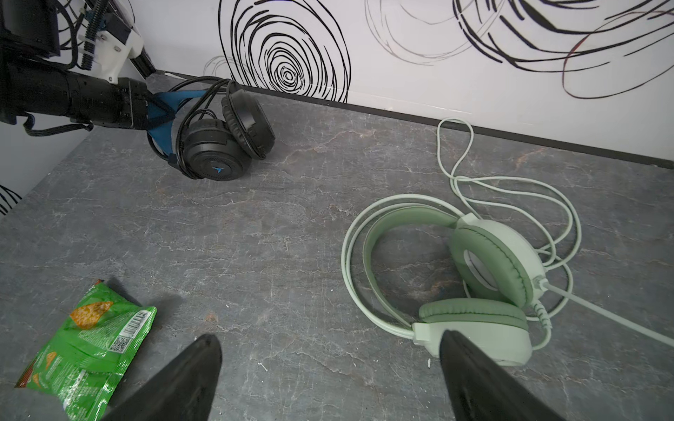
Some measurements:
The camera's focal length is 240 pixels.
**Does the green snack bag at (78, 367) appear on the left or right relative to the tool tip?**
left

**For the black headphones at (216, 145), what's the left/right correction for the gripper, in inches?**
7.1 in left

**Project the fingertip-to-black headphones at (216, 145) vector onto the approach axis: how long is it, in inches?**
12.9 in

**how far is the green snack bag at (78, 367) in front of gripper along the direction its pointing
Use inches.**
4.1 in

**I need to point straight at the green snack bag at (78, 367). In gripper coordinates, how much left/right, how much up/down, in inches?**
11.1 in left and 7.2 in down

